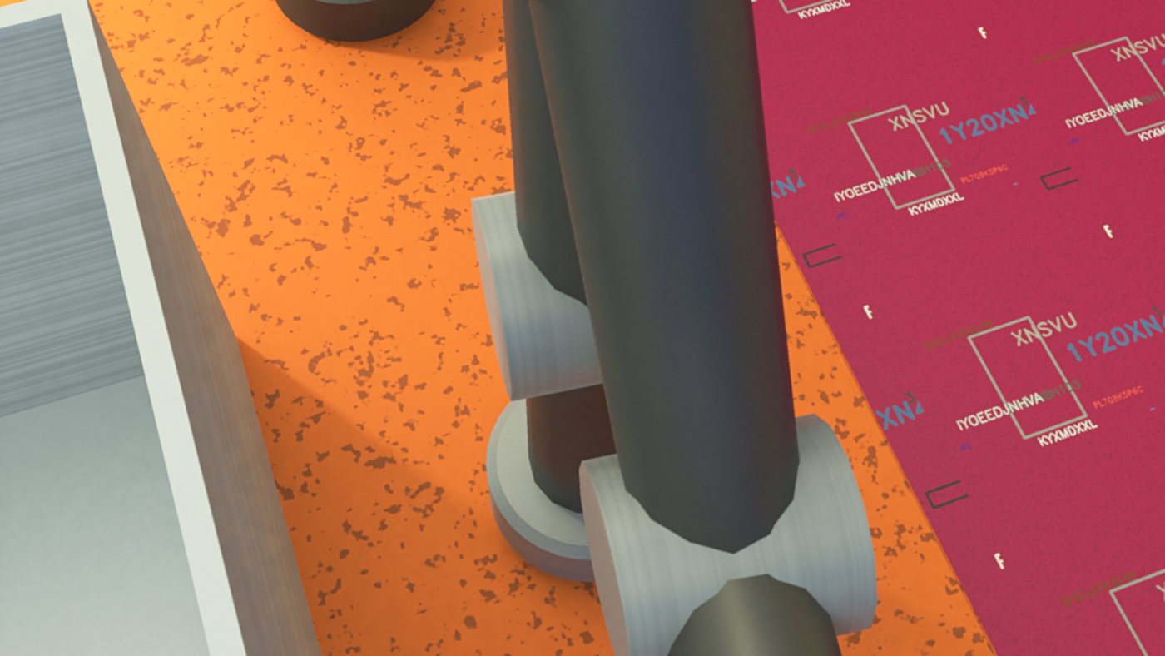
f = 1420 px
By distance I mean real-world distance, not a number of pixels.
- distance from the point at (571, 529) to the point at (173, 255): 18.2 cm
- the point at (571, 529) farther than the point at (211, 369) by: 8.1 cm
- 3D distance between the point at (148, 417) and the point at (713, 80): 36.9 cm
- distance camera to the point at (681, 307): 31.4 cm
